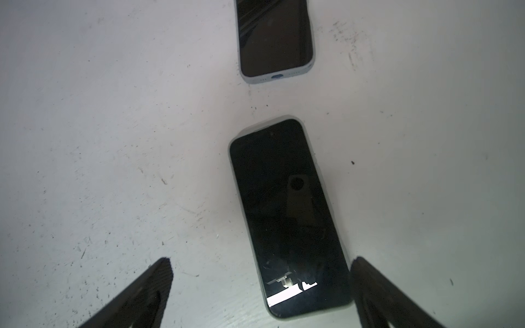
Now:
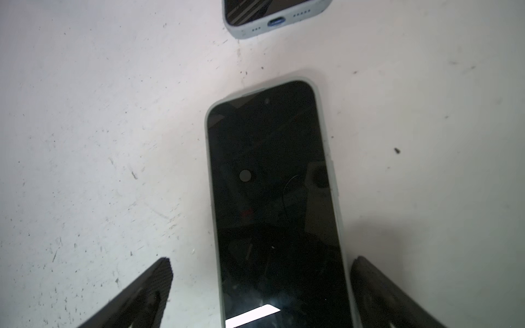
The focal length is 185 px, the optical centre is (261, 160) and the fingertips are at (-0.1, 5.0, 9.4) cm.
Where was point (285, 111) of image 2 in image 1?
[285, 139]
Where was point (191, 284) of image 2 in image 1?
[216, 260]
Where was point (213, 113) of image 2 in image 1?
[235, 142]
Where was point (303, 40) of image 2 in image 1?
[294, 90]
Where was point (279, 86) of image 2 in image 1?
[279, 123]
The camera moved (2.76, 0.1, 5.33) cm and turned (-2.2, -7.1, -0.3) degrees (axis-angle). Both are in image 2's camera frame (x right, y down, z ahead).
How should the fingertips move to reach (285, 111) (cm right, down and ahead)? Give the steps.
Match in image 1: (285, 139)
Lens distortion: small
Without the rotation = (285, 139) rotated by (2.2, 7.1, 0.3) degrees = (309, 131)
Disparity in x = 309 - 285 = 24 px
Pixels from centre = 309 - 261 = 48 px
Depth = (focal length · move right - pixels from centre · move ahead) / disparity = (185 · 2.76 - 48 · 5.33) / 24 = (510.6 - 255.84) / 24 = 254.76 / 24 = 10.6 cm
Right of the camera ≈ 1.4 cm
Down from the camera ≈ -2.6 cm
From the fingertips = (right, down, depth) - fingertips = (1.4, -2.6, 10.6) - (-0.1, 5.0, 9.4) = (1.5, -7.6, 1.2) cm
Would closing now pinch that exact spot? no
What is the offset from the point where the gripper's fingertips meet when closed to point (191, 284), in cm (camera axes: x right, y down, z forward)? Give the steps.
Match in image 1: (216, 260)
Lens distortion: small
Without the rotation = (216, 260) rotated by (2.2, 7.1, 0.3) degrees = (240, 249)
Disparity in x = 240 - 191 = 49 px
Pixels from centre = 240 - 261 = -21 px
Depth = (focal length · move right - pixels from centre · move ahead) / disparity = (185 · 2.76 - (-21) · 5.33) / 49 = (510.6 - (-111.93)) / 49 = 622.53 / 49 = 12.7 cm
Right of the camera ≈ -4.8 cm
Down from the camera ≈ 8.0 cm
From the fingertips = (right, down, depth) - fingertips = (-4.8, 8.0, 12.7) - (-0.1, 5.0, 9.4) = (-4.7, 3.0, 3.3) cm
Would closing now pinch that exact spot? no
